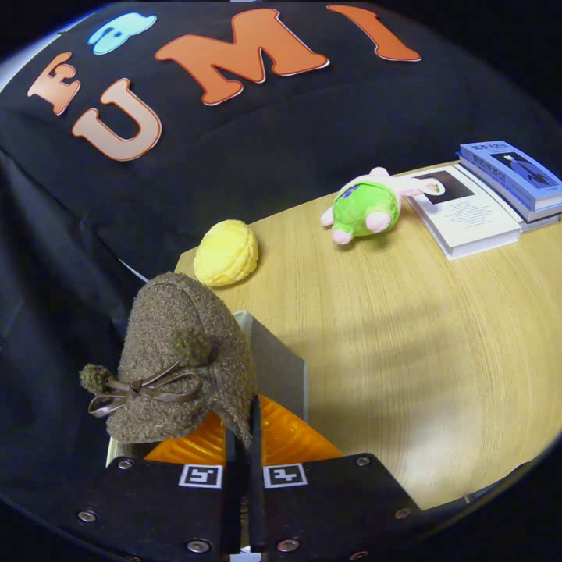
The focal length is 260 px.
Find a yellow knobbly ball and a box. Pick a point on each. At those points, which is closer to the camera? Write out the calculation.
Yellow knobbly ball: at (225, 252), depth ≈ 52.4 cm
Box: at (276, 367), depth ≈ 27.3 cm
Compare the depths: 27.3 < 52.4
Closer: box
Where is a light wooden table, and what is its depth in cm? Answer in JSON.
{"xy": [440, 351], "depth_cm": 25.1}
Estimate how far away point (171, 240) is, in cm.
91.4
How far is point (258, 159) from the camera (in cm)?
60.8
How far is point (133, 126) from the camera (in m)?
0.551
